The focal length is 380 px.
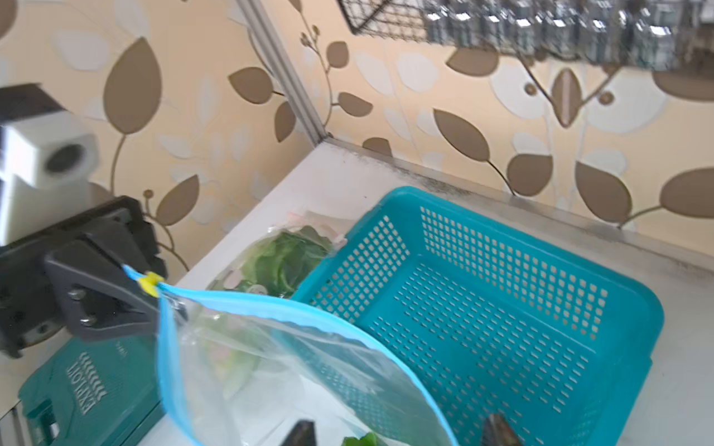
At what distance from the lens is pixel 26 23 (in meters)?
0.586

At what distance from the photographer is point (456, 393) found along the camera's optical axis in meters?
0.427

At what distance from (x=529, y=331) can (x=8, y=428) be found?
85.6 centimetres

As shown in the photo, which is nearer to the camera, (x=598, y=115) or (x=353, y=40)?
(x=598, y=115)

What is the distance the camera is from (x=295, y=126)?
35.91 inches

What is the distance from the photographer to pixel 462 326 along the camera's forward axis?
474mm

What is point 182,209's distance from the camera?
0.797 meters

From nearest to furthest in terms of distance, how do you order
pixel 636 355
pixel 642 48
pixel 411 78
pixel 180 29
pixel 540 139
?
pixel 642 48
pixel 636 355
pixel 540 139
pixel 411 78
pixel 180 29

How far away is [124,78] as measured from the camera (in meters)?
0.675

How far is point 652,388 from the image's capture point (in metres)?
0.356

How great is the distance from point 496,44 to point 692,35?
0.364ft

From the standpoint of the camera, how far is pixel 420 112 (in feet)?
2.007

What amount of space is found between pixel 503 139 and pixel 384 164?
0.276 m

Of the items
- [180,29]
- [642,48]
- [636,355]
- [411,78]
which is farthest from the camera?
[180,29]

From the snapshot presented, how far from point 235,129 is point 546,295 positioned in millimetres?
675

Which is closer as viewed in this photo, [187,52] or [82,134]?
[82,134]

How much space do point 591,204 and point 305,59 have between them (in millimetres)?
568

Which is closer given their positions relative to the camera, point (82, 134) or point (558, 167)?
point (82, 134)

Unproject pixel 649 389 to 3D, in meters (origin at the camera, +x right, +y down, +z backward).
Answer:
(0.301, 0.160, -0.357)

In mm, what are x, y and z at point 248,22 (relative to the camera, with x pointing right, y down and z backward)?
(-210, -370, -771)

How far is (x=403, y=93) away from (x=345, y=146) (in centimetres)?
25.6

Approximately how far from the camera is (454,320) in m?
0.483

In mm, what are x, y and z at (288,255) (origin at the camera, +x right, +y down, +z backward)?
(-90, 41, -518)
